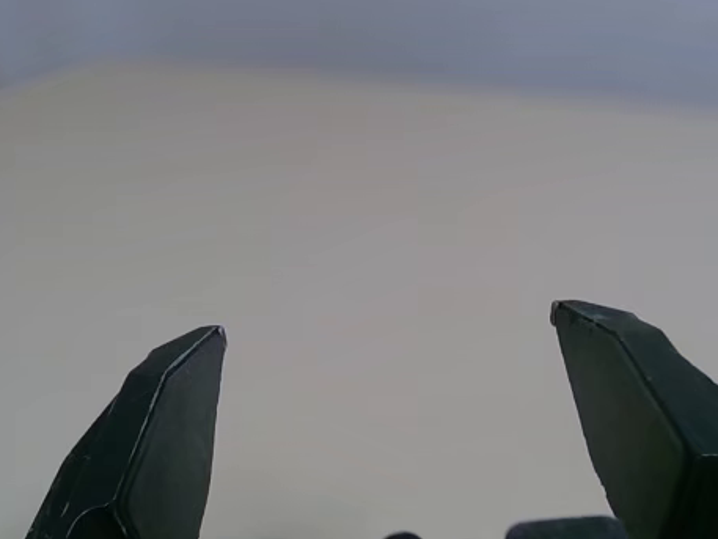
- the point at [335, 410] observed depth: 28.8 centimetres
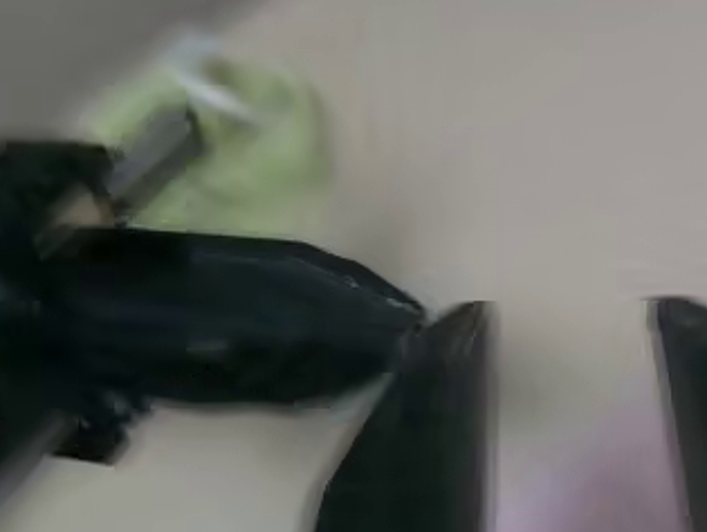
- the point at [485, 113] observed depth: 42.3 centimetres
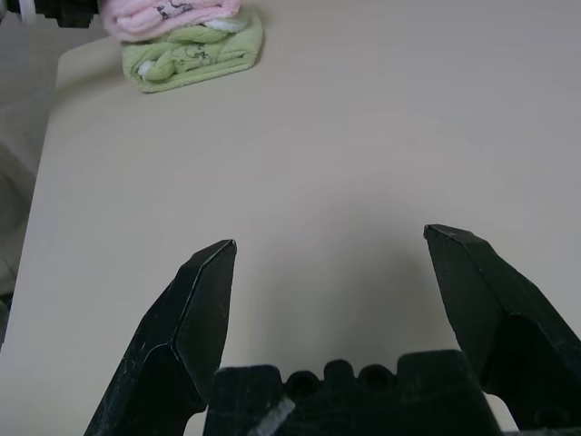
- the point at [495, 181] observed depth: 21.4 centimetres
